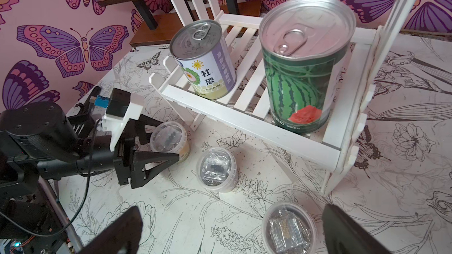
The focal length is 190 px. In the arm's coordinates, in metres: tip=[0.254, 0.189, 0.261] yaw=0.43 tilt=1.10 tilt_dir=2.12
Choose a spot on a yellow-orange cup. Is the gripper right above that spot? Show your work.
Yellow-orange cup: at (169, 138)
Where the gripper would land: (269, 241)
Gap right in the picture ≈ -0.182 m
Gap up in the picture ≈ 0.164 m
Picture right, in the arm's axes = (cos(yaw), sin(yaw)) = (cos(0.43), sin(0.43)) = (0.909, 0.417)
Picture up, in the arm's axes = (-sin(yaw), cos(yaw)) = (-0.417, 0.909)
Move = gap right × picture right + gap up × picture up = -0.182 × (0.909, 0.417) + 0.164 × (-0.417, 0.909) = (-0.234, 0.073) m
New position = tip + move = (0.254, 0.189) + (-0.234, 0.073) = (0.020, 0.262) m
Length of the move = √((-0.234)² + 0.073²) = 0.245 m
Lined up (within 0.02 m)? 0.245 ≥ 0.02, so no
